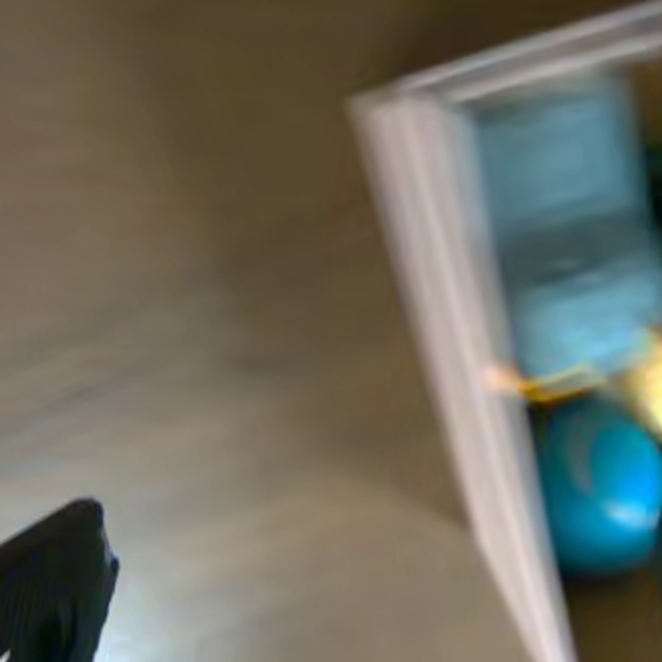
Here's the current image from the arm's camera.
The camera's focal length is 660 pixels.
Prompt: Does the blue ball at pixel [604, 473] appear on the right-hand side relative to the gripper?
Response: Yes.

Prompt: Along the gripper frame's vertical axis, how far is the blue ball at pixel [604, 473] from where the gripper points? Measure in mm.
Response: 80 millimetres down.

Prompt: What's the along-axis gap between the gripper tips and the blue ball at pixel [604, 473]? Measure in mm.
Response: 106 millimetres.

